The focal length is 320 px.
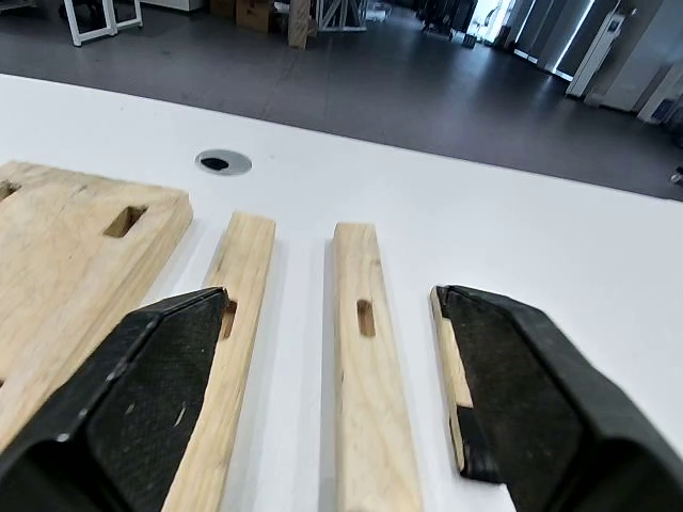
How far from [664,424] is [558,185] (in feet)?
1.25

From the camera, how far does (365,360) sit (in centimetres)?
18.6

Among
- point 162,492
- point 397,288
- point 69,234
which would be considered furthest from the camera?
point 397,288

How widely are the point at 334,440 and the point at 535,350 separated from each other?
139 millimetres

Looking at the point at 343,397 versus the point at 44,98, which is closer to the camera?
the point at 343,397

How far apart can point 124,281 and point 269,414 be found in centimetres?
11.6

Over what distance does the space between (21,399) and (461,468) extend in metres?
0.21

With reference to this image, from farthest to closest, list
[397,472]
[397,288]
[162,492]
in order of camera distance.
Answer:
[397,288]
[397,472]
[162,492]

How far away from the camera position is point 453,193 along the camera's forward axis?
0.41m

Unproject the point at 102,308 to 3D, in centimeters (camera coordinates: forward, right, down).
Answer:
(17.6, -12.7, 1.8)

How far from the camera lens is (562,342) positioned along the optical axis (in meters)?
0.06

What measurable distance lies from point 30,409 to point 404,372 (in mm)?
189

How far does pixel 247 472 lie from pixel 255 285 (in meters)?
0.10

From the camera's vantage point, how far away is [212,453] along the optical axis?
0.14 metres

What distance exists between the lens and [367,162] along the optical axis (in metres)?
0.42

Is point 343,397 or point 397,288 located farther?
point 397,288

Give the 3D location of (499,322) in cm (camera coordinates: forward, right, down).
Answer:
(7.3, 3.6, 1.0)

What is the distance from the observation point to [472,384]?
0.08 m

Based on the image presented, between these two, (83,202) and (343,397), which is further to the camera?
(83,202)

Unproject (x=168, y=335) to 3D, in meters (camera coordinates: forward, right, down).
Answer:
(0.071, -0.037, 0.013)

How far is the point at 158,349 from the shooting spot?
0.07 metres

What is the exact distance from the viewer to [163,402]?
6.8cm

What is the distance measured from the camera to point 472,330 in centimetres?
8.6
